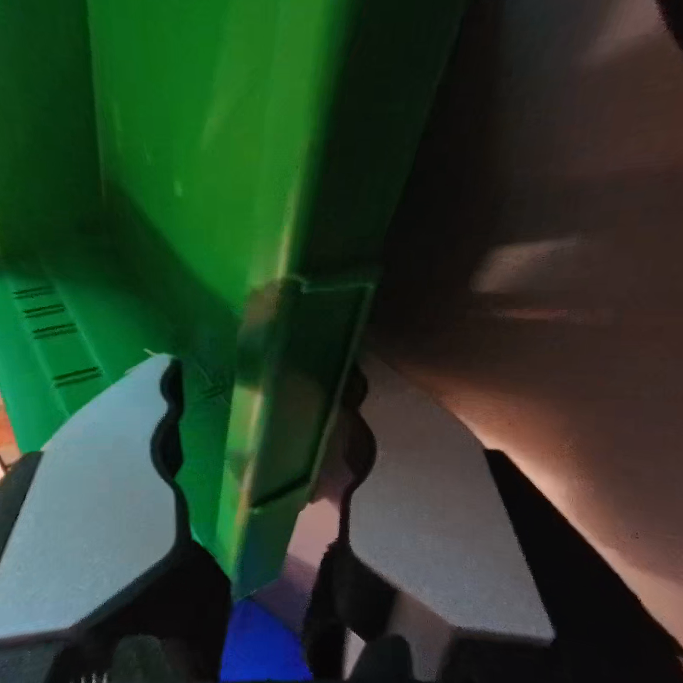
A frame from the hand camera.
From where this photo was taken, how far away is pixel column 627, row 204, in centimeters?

Its depth is about 9.8cm.

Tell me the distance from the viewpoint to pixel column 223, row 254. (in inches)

Around 7.9in.

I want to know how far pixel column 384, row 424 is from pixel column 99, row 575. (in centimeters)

I get 6.0cm.

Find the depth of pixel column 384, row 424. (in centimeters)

About 9.9cm from the camera.

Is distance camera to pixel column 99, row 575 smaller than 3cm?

Nope

